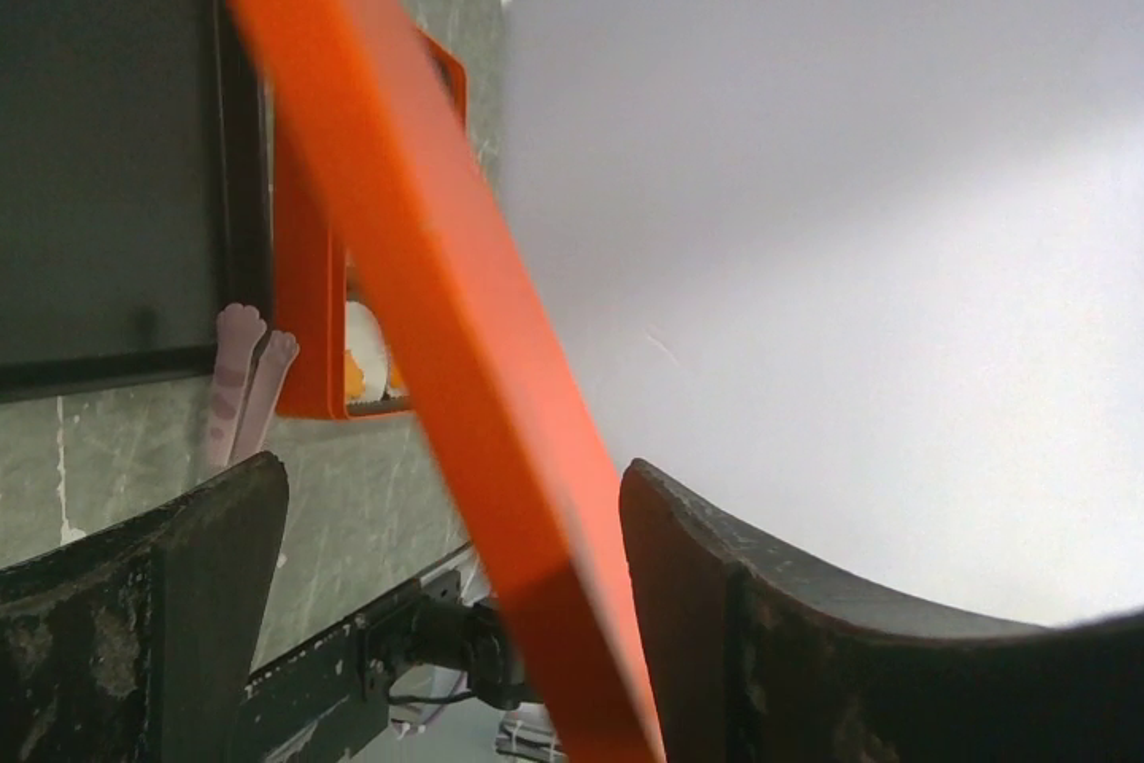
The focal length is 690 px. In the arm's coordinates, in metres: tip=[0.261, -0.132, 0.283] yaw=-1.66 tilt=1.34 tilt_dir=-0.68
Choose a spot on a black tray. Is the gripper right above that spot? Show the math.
Black tray: at (37, 131)
Where the gripper would land: left of the image
Offset right in the image ≈ 0.079 m
Offset up in the image ≈ 0.150 m
Image right, in the arm's axes = (cos(yaw), sin(yaw)) = (cos(-1.66), sin(-1.66)) = (-0.089, -0.996)
Image up, in the arm's axes = (-sin(yaw), cos(yaw)) = (0.996, -0.089)
Move = offset right × image right + offset up × image up = 0.079 × (-0.089, -0.996) + 0.150 × (0.996, -0.089) = (0.142, -0.092) m
Goal = tip + move = (0.261, -0.132) + (0.142, -0.092) = (0.403, -0.224) m
Length of the move = √(0.142² + (-0.092)²) = 0.169 m
Lined up (within 0.02 m)? 0.169 ≥ 0.02, so no
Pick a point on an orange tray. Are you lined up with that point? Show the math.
Orange tray: at (313, 282)
Where the gripper would land: left of the image
Offset right in the image ≈ 0.257 m
Offset up in the image ≈ 0.107 m
Image right, in the arm's axes = (cos(yaw), sin(yaw)) = (cos(-1.66), sin(-1.66)) = (-0.089, -0.996)
Image up, in the arm's axes = (-sin(yaw), cos(yaw)) = (0.996, -0.089)
Move = offset right × image right + offset up × image up = 0.257 × (-0.089, -0.996) + 0.107 × (0.996, -0.089) = (0.084, -0.265) m
Goal = tip + move = (0.261, -0.132) + (0.084, -0.265) = (0.345, -0.397) m
Length of the move = √(0.084² + (-0.265)²) = 0.278 m
Lined up (within 0.02 m)? 0.278 ≥ 0.02, so no
